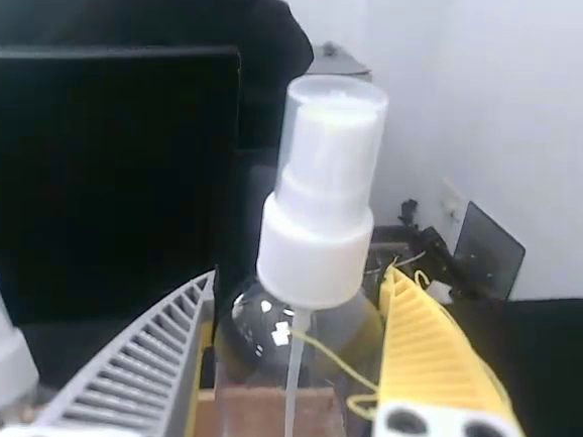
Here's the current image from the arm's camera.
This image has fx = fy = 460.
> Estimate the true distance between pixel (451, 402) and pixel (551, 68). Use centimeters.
Around 104.2 centimeters, point to point.
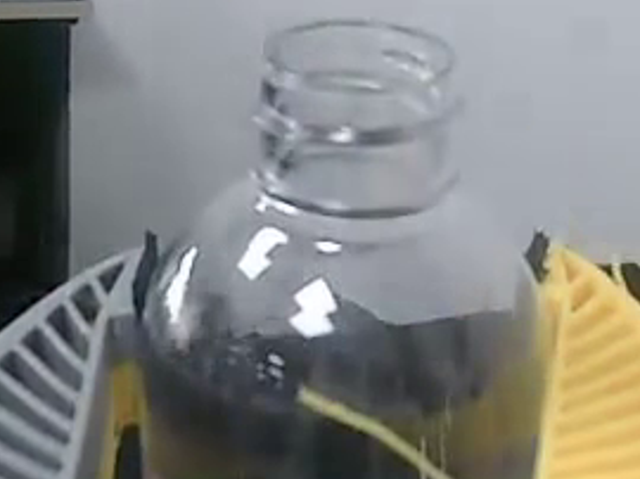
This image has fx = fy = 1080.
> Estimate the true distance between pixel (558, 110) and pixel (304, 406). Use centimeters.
Around 87.2 centimeters, point to point.
